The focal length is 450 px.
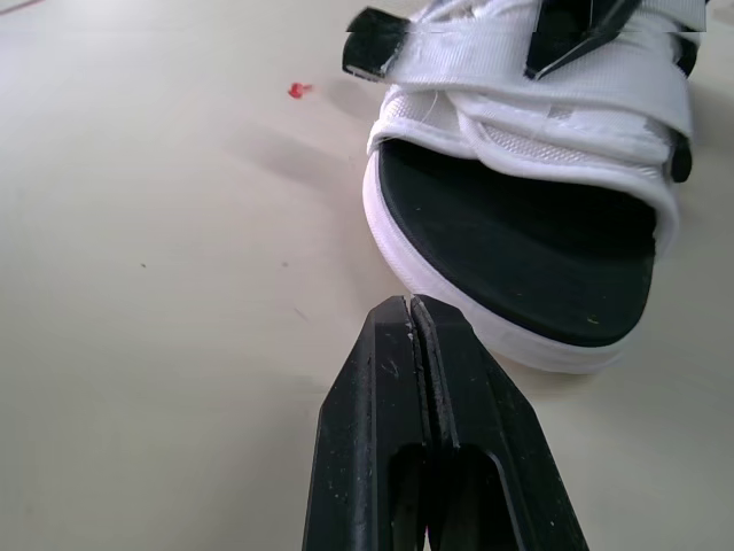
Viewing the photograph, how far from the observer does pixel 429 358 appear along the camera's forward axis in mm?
70

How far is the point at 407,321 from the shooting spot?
79 mm

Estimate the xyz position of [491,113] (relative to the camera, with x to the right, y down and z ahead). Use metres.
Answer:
(0.034, -0.044, 0.124)

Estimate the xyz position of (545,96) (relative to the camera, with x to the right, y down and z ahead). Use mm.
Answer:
(48, -48, 121)

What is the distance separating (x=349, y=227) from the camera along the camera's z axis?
6.01 inches

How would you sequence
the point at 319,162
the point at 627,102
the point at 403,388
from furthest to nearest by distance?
the point at 319,162, the point at 627,102, the point at 403,388

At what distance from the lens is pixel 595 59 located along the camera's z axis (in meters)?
0.124

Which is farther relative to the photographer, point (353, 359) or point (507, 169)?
point (507, 169)

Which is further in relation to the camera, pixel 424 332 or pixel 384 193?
pixel 384 193

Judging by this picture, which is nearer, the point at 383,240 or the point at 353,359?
the point at 353,359

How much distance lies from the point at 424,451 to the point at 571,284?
0.077 metres

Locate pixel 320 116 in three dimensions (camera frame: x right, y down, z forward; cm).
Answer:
(-2.0, -6.5, 18.6)

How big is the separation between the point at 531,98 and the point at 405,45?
0.130 feet

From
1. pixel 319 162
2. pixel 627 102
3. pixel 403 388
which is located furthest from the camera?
pixel 319 162

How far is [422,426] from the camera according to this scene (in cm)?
6.1

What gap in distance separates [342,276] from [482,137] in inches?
2.27

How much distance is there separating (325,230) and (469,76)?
0.209 feet

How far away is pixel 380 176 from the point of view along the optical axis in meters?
0.135

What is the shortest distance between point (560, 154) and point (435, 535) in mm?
99

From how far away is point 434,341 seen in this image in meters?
0.072

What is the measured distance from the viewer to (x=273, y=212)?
15.0 cm

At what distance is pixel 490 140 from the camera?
126mm
